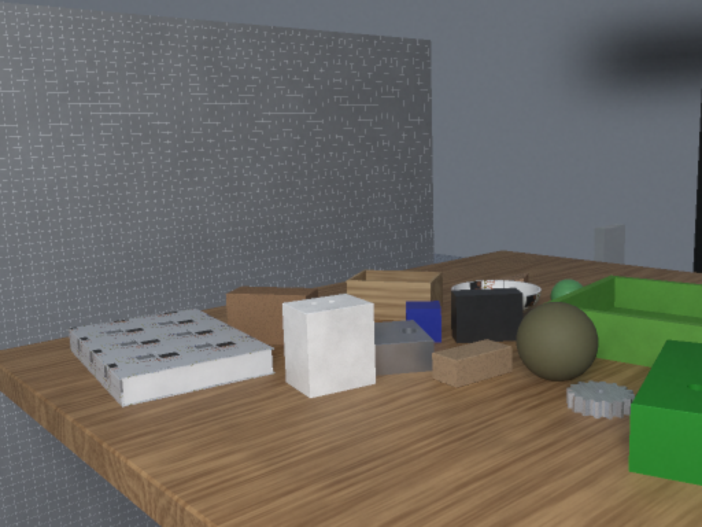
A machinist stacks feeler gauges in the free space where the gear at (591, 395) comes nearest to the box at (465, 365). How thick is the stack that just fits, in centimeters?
Around 7.5 centimeters
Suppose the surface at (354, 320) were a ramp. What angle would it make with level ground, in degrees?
Around 90 degrees
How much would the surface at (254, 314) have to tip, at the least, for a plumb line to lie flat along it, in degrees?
Around 0 degrees
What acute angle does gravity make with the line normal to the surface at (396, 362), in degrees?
Around 90 degrees
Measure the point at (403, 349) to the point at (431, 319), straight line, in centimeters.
Around 10.1 centimeters
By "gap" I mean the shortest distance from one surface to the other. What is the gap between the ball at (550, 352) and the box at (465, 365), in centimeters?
Around 0.8 centimeters
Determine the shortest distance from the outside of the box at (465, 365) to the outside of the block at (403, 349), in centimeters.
Around 1.6 centimeters
